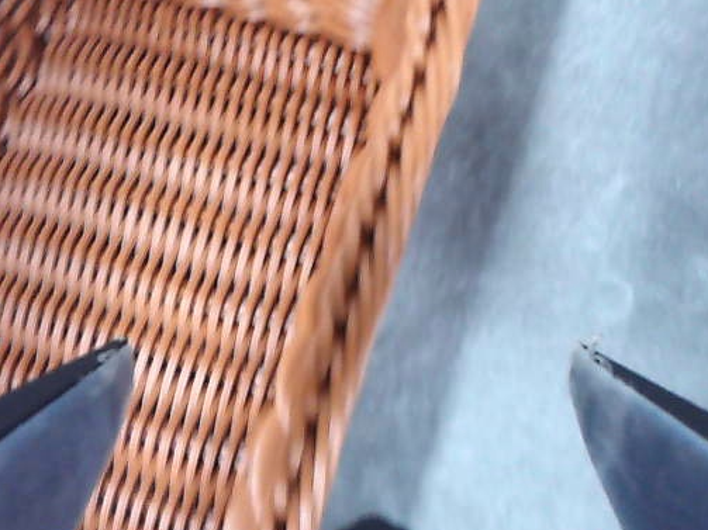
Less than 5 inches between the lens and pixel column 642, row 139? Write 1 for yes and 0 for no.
0

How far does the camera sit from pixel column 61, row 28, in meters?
0.228 meters

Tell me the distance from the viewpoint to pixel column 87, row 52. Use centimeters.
22.5 centimeters

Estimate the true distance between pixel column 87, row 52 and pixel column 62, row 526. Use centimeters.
17.6 centimeters

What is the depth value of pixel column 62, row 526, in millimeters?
103 millimeters

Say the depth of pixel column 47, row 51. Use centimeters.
22.9 centimeters

